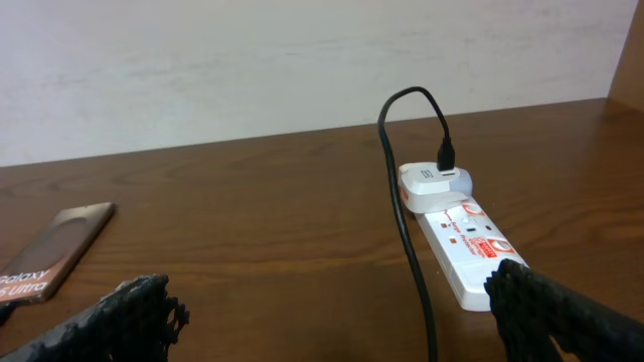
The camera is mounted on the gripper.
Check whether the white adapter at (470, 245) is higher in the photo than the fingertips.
yes
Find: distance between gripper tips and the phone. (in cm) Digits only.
39.6
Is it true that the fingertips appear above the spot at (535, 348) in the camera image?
yes
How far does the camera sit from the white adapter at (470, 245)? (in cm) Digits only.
29.3
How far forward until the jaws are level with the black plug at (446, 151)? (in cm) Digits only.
24.3
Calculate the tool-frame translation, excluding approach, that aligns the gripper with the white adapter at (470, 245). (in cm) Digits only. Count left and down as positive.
[-13.5, 10.5]
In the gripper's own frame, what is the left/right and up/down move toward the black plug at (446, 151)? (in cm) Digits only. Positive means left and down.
[-12.8, 4.0]
